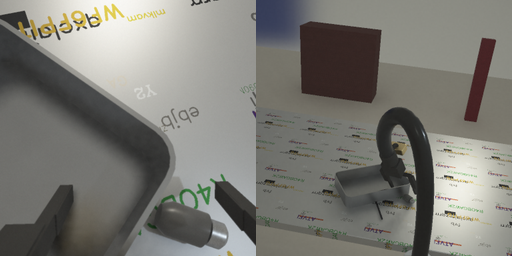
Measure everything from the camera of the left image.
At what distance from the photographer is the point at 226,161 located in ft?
0.640

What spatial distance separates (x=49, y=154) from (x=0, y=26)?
0.084 metres

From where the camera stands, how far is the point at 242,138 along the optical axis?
0.204 m

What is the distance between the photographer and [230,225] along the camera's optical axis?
0.588 feet

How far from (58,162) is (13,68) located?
79 mm

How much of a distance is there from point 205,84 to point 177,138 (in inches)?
2.21

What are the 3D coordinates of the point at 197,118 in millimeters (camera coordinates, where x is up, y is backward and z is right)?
(7, -204, 55)

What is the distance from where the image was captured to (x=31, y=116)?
0.181 metres

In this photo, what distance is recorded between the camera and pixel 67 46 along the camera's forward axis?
0.683 feet

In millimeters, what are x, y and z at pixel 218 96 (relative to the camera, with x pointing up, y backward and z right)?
(25, -214, 74)

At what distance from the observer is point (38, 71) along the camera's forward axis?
6.97 inches

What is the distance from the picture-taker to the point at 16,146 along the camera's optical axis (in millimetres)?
172

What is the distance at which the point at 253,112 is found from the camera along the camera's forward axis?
0.214m

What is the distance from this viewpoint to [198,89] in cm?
21.3

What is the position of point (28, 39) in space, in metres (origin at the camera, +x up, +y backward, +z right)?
(0.052, -0.152, -0.059)
